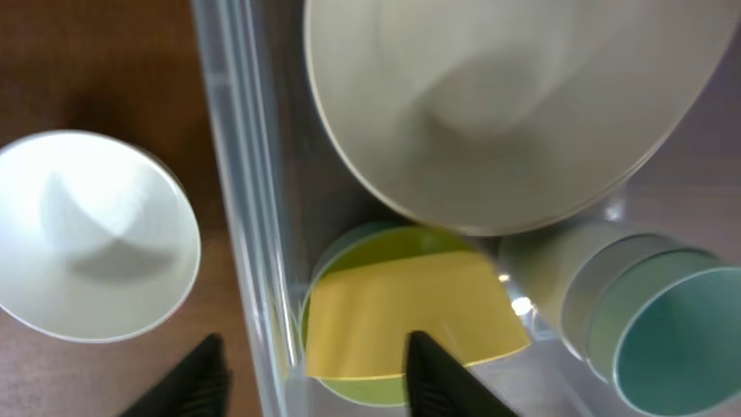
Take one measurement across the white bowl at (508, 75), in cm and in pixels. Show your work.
Actual span ≈ 19.1 cm
Edges: (315, 100), (694, 100)
Span in the image = 694 − 315 = 379 px
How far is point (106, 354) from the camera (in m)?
0.299
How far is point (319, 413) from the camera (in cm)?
33.4
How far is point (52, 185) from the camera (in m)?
0.255
